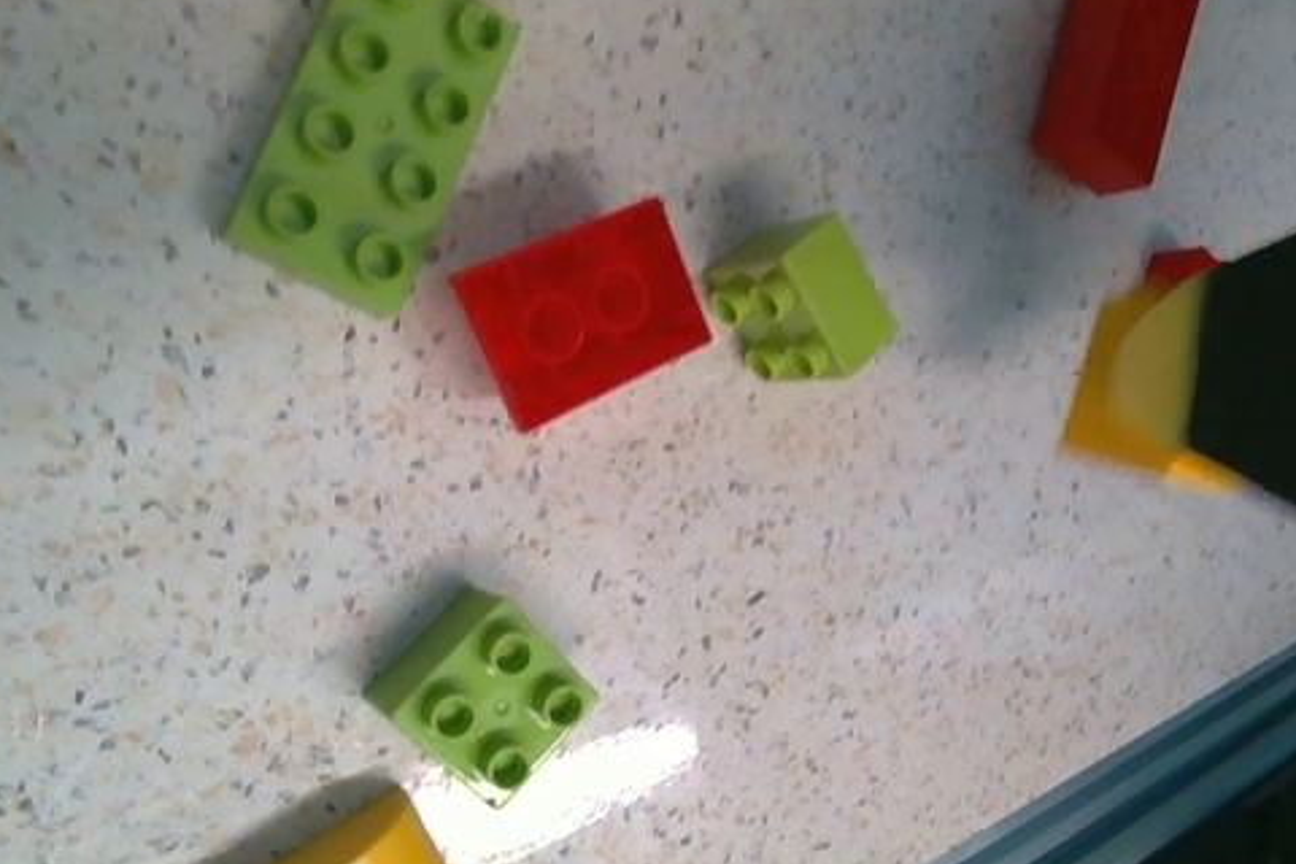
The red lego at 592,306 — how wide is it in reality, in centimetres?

approximately 3.1 centimetres

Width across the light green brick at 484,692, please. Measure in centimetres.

approximately 3.5 centimetres

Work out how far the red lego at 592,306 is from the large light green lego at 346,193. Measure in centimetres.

approximately 4.8 centimetres

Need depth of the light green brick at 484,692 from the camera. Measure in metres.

approximately 0.206 metres

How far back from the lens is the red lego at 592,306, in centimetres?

approximately 20.8 centimetres

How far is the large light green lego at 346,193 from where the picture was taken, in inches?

approximately 7.4 inches

